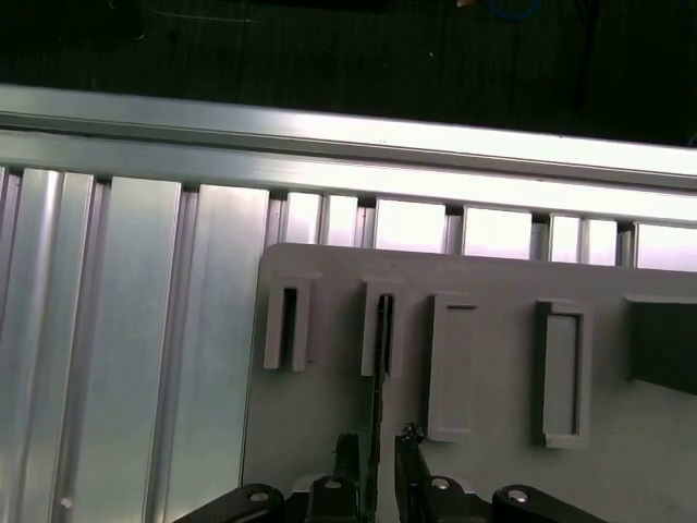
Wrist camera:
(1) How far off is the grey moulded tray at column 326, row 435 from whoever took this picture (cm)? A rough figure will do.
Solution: Roughly 18 centimeters.
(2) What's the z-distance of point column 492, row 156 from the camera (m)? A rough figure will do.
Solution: Close to 0.19 meters.
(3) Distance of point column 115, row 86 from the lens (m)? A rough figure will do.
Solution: 1.01 meters.
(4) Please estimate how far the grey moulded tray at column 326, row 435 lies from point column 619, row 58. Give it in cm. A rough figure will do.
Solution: About 125 centimeters apart.
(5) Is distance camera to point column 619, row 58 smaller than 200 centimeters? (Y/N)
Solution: Y
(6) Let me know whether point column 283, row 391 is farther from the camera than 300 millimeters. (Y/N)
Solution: N
